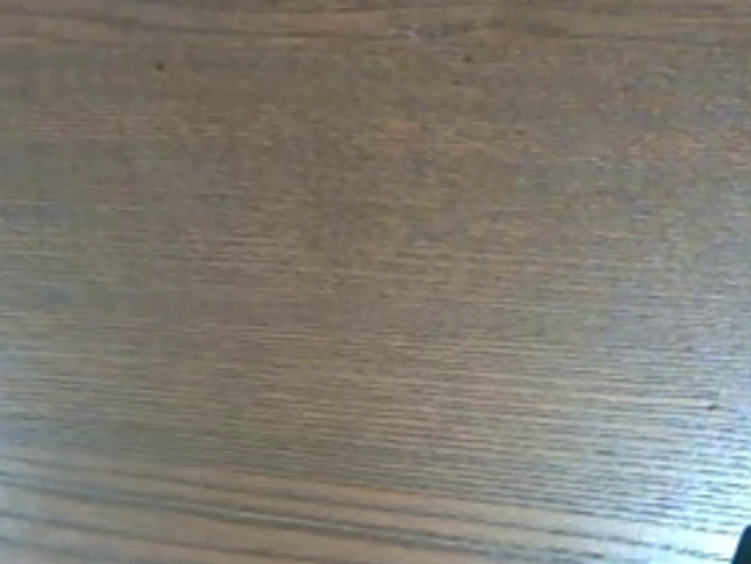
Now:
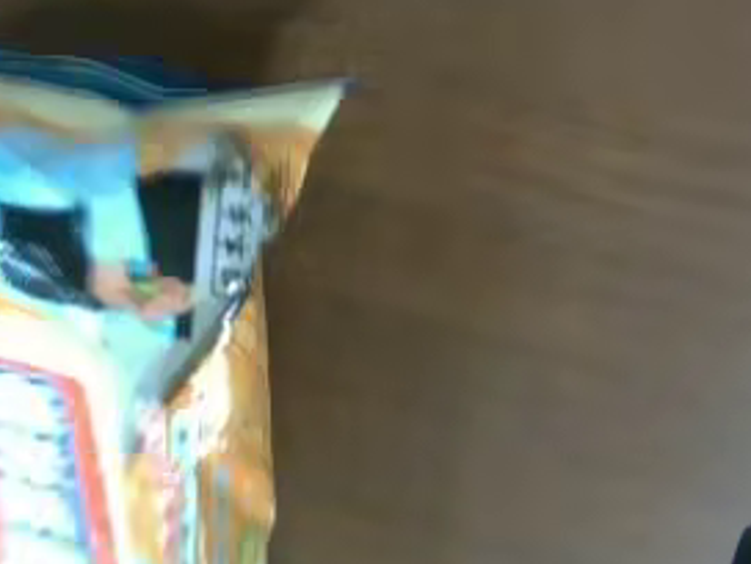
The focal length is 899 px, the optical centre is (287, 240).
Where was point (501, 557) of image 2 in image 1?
[150, 325]
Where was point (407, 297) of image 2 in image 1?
[30, 130]
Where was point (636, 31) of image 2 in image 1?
out of view
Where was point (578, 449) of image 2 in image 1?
[185, 222]
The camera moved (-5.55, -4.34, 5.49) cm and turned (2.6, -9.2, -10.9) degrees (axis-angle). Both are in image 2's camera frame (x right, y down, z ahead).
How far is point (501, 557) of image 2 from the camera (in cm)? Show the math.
Same point in image 1: (150, 325)
Lens distortion: small
Without the rotation = (150, 325) rotated by (-2.6, 9.2, 10.9) degrees = (277, 351)
Shift in x = 277 − 501 = -224 px
Pixels from centre = 277 − 287 = -10 px
Depth = (focal length × move right − pixels from centre × move ahead) / shift = (899 × (-5.55) − (-10) × 5.49) / (-224) = (-4989.45 − (-54.9)) / (-224) = -4934.55 / (-224) = 22.0 cm
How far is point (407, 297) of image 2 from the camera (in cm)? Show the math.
Same point in image 1: (30, 130)
Lens distortion: small
Without the rotation = (30, 130) rotated by (-2.6, 9.2, 10.9) degrees = (201, 142)
Shift in x = 201 − 407 = -206 px
Pixels from centre = 201 − 287 = -86 px
Depth = (focal length × move right − pixels from centre × move ahead) / shift = (899 × (-5.55) − (-86) × 5.49) / (-206) = (-4989.45 − (-472.14)) / (-206) = -4517.31 / (-206) = 21.9 cm
